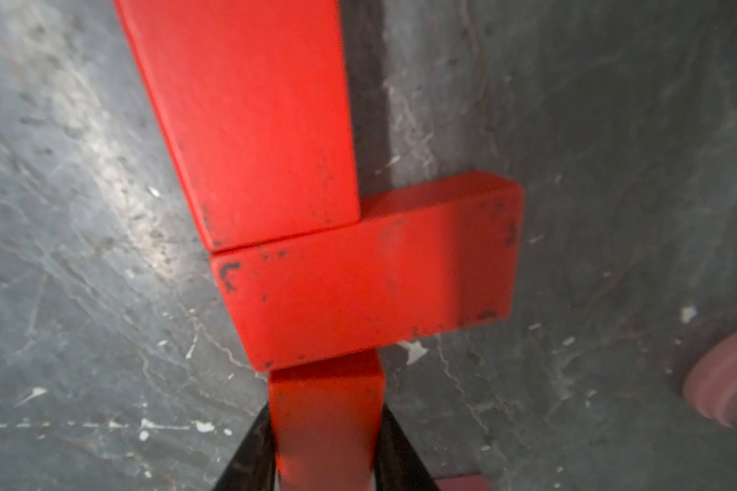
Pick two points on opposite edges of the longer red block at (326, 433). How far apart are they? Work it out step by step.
Physical size: about 2.8 cm
Edges: (275, 440), (378, 428)
Size in pixels = sqrt((378 - 275)^2 + (440 - 428)^2) = 104 px
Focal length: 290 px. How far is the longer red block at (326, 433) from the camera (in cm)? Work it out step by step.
Depth = focal length * physical size / size in pixels = 290 * 2.8 / 104 = 7.8 cm
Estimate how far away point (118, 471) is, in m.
0.105
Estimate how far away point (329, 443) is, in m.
0.080
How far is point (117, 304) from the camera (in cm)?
7.6
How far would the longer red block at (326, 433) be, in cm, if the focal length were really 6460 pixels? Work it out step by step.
Depth = focal length * physical size / size in pixels = 6460 * 2.8 / 104 = 173.9 cm
